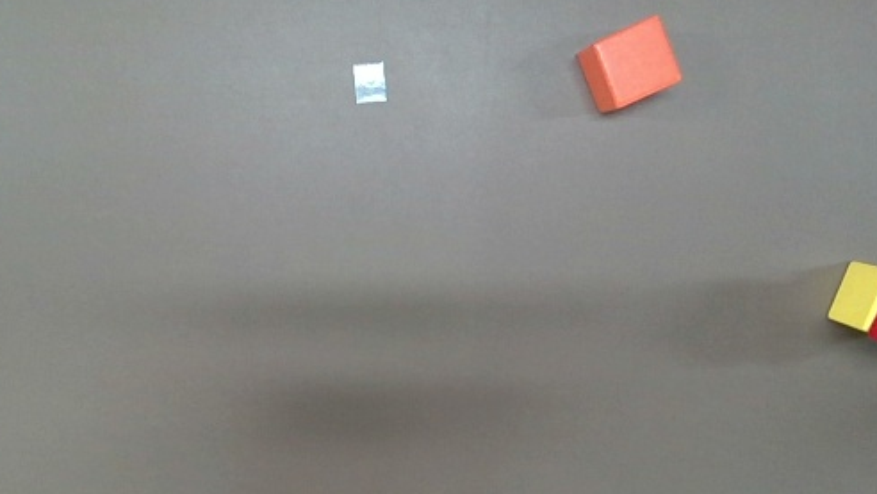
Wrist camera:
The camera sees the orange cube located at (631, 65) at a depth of 19.0 inches.
